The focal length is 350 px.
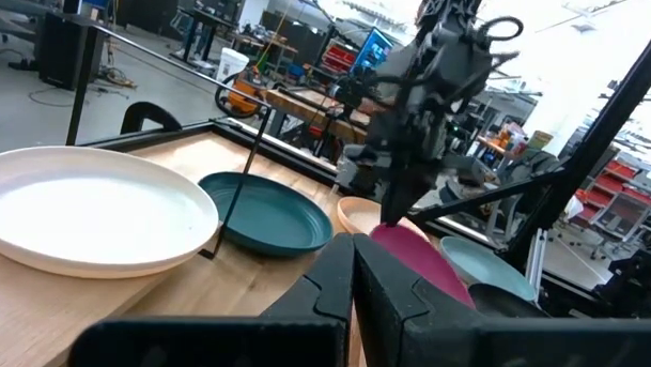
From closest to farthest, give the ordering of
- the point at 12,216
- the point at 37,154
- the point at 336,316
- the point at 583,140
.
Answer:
the point at 336,316 → the point at 12,216 → the point at 37,154 → the point at 583,140

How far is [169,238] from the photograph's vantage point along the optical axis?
0.315m

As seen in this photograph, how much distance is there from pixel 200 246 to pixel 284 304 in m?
0.257

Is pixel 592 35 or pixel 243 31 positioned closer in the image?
pixel 592 35

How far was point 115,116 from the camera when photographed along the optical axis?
9.595ft

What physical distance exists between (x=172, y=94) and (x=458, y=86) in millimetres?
4330

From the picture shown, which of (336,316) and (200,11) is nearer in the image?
(336,316)

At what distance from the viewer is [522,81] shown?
436.4 centimetres

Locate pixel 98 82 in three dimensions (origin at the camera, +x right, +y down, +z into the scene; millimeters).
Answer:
(-2302, -1021, 3484)

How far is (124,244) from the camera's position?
0.932ft

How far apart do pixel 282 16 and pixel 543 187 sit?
4.766 metres

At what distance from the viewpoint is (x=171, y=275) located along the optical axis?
0.334 metres

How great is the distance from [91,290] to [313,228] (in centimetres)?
31.8

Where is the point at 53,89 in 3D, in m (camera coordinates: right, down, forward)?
(-2.300, -0.797, 2.898)

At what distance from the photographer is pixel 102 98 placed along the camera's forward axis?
313.4 cm

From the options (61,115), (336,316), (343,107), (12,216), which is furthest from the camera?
(61,115)

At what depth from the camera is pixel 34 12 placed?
9.682 feet

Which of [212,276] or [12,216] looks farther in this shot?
[212,276]

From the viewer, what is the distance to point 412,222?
753 millimetres

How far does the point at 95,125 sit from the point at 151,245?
2848 millimetres

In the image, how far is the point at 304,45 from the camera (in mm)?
4691

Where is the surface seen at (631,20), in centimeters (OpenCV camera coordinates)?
(342.4, -181.9, 388.2)

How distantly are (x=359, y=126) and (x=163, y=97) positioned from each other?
2876 millimetres
